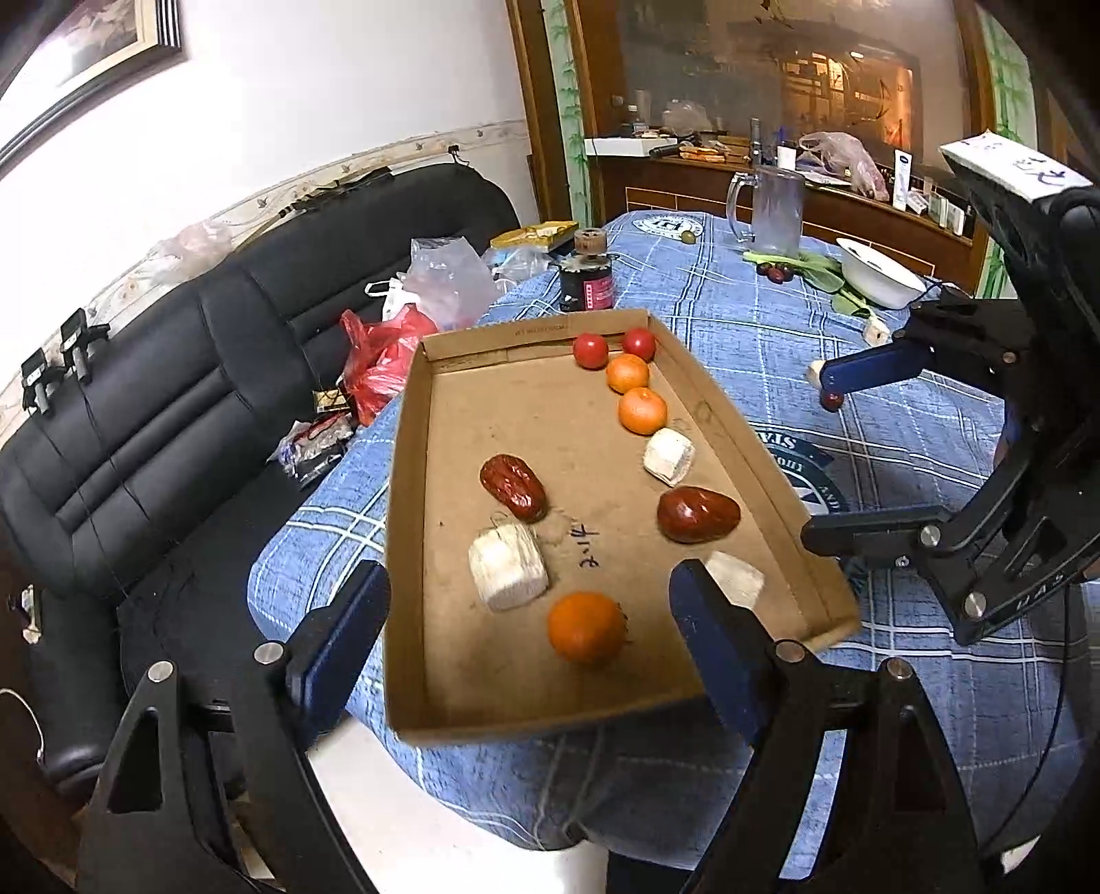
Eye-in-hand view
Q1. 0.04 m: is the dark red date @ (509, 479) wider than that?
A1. no

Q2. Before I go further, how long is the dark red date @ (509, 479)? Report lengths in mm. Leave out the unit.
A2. 44

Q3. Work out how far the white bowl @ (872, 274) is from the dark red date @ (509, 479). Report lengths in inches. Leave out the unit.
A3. 20.7

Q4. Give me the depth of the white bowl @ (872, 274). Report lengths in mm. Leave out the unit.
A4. 370

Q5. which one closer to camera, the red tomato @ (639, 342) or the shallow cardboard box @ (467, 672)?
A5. shallow cardboard box

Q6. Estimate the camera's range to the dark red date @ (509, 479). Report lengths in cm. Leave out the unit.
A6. 22.5

